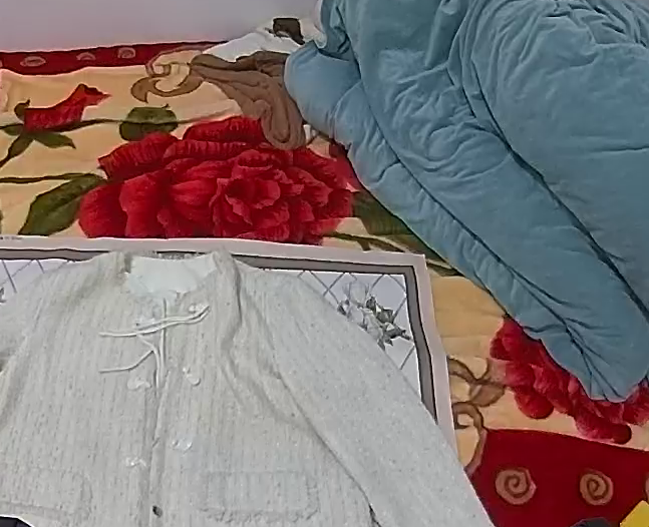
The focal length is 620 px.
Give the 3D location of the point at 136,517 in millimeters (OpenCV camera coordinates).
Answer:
(-224, 299, 667)

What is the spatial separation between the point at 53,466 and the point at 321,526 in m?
0.346

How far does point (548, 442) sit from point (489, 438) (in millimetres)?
93

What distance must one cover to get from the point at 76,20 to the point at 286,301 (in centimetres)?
91.3

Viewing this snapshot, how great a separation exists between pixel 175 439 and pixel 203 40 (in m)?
1.002

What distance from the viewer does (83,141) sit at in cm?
111.6

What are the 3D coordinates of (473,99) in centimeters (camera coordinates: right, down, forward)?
(25.0, -27.9, 99.5)

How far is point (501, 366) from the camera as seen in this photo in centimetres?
89.2

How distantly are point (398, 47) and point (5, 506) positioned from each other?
37.60 inches

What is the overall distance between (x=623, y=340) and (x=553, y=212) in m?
0.222

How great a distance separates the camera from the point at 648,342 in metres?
0.869

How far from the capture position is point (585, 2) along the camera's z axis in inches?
37.71

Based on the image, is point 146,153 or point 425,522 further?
point 146,153

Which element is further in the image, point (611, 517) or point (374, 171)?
point (374, 171)

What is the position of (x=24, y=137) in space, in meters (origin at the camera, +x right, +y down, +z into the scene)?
(-0.587, -0.264, 1.106)

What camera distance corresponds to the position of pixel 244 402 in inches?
31.45

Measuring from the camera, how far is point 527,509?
0.744 m

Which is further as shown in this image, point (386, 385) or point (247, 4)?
point (247, 4)

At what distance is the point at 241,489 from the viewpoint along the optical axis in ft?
2.339

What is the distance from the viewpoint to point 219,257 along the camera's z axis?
929 mm

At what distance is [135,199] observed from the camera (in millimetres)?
1028
